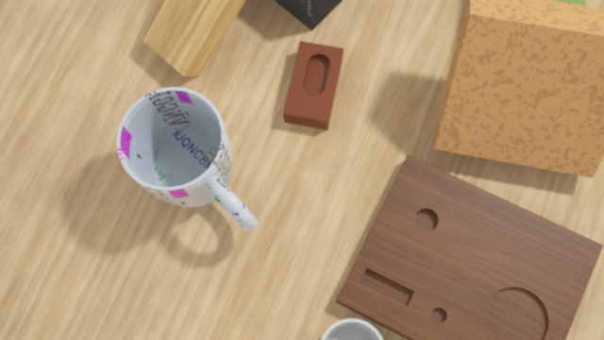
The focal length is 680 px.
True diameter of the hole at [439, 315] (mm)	11
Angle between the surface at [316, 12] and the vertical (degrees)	0
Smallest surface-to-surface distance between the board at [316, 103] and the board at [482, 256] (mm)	64
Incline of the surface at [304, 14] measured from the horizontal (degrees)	90
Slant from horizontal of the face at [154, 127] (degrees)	85
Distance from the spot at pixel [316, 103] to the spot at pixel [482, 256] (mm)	167
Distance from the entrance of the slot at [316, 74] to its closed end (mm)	7
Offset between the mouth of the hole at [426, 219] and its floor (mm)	6
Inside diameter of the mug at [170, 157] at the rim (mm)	68
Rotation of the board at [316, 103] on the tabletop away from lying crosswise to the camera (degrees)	78
